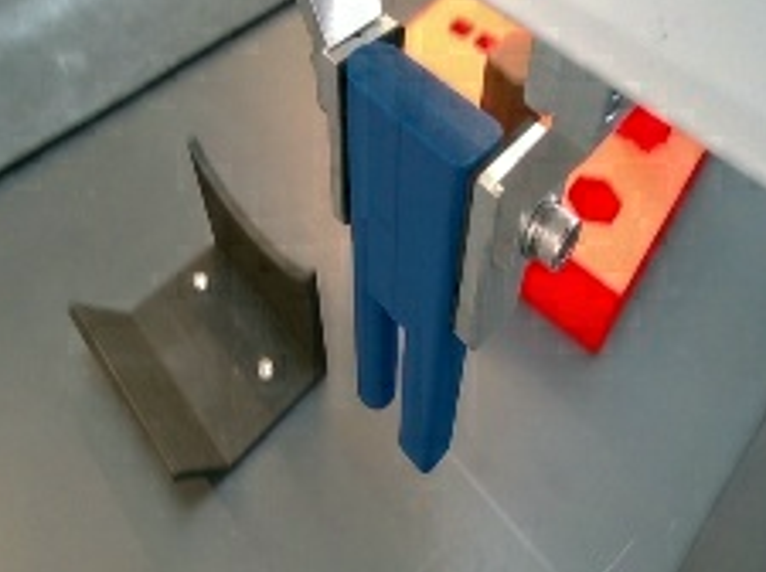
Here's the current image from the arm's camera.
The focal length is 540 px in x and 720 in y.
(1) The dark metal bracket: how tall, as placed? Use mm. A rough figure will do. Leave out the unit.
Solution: 61
